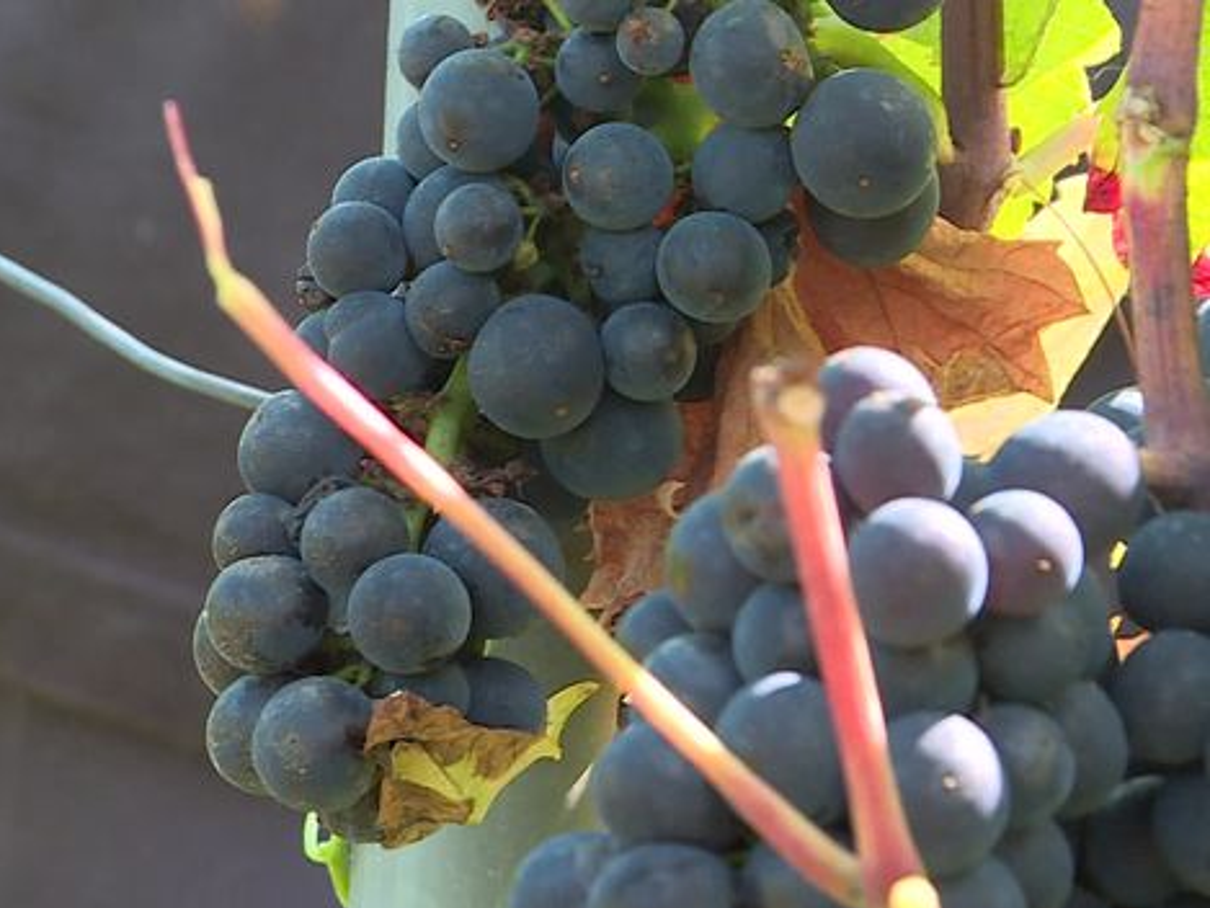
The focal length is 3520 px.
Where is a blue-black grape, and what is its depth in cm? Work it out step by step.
Position in the image: (948, 788)
Opposite edges: (927, 713), (971, 868)
Span in pixels = √((971 − 927)² + (868 − 713)²) = 161 px
Real span ≈ 1.4 cm
Distance = focal length × real span / span in pixels = 3520 × 1.4 / 161 = 30.6 cm
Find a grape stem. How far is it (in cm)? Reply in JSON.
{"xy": [506, 553], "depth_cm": 27.5}
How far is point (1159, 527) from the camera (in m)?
0.33
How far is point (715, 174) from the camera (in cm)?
40.8
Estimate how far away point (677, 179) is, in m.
0.42
